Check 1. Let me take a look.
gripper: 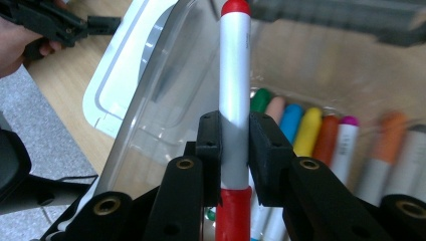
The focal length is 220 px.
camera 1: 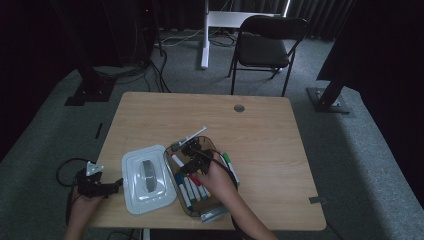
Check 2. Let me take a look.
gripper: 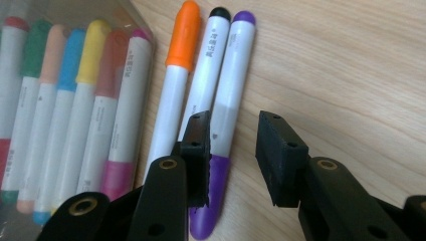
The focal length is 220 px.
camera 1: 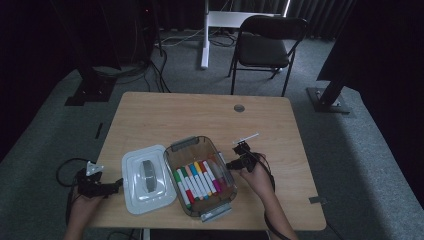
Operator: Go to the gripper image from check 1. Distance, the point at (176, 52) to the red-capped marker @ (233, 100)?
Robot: The segment joining the point at (176, 52) and the red-capped marker @ (233, 100) has a length of 5.6 centimetres.
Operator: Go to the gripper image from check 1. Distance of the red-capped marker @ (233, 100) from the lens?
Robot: Looking through the camera, the red-capped marker @ (233, 100) is about 10.1 centimetres away.
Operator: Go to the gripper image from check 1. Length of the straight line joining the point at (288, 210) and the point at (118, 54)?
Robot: The Euclidean distance from the point at (288, 210) to the point at (118, 54) measures 28.0 centimetres.
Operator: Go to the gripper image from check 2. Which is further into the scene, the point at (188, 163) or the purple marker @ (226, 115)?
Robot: Comparing how far the point at (188, 163) and the purple marker @ (226, 115) are from the camera, the farther is the purple marker @ (226, 115).
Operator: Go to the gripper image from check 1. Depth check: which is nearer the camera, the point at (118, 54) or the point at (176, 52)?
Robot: Checking the point at (118, 54) against the point at (176, 52), the one with less depth is the point at (176, 52).
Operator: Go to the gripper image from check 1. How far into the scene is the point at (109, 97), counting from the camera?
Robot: Measured from the camera, the point at (109, 97) is 27.3 centimetres away.
